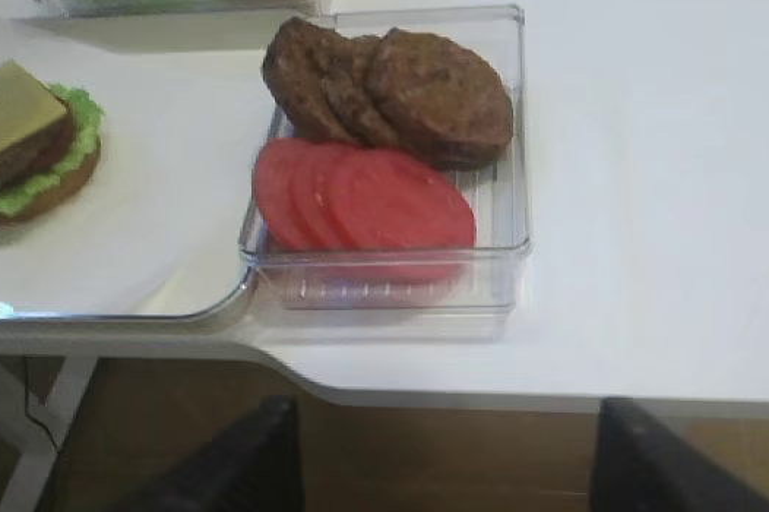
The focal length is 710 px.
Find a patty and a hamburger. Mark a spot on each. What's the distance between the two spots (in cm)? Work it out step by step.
Patty: pixel (443, 98), depth ≈ 39.6 cm
Hamburger: pixel (38, 130), depth ≈ 39.0 cm
Gap in the image plane ≈ 22.0 cm
Depth gap = 39.6 - 39.0 = 0.6 cm
Distance = √(gap in the image plane² + depth gap²) = √(22.0² + 0.6²) = 22.0 cm
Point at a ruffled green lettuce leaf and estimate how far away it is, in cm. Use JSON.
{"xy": [9, 201], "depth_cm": 38.9}
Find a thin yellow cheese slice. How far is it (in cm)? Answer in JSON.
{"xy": [18, 106], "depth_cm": 39.9}
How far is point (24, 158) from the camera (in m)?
0.388
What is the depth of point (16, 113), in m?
0.396
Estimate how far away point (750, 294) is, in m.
0.352
